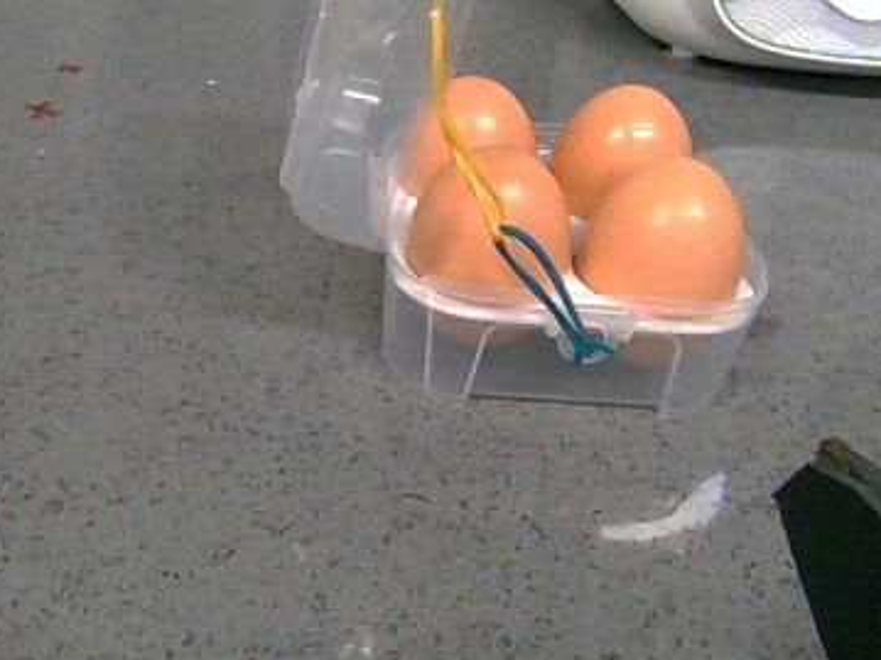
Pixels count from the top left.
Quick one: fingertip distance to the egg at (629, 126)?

Measured from the fingertips, the egg at (629, 126) is 21 centimeters away.

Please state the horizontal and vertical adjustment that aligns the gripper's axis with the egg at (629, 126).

Aligning the claw with the egg at (629, 126) in gripper coordinates takes 9 centimeters to the right and 4 centimeters down.

